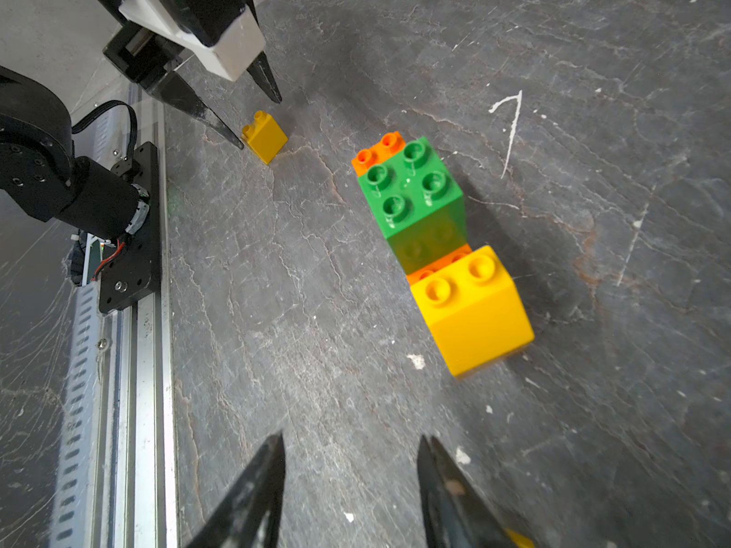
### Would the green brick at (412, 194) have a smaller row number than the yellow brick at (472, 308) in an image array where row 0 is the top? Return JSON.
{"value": "yes"}

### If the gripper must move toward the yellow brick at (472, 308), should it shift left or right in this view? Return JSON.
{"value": "right"}

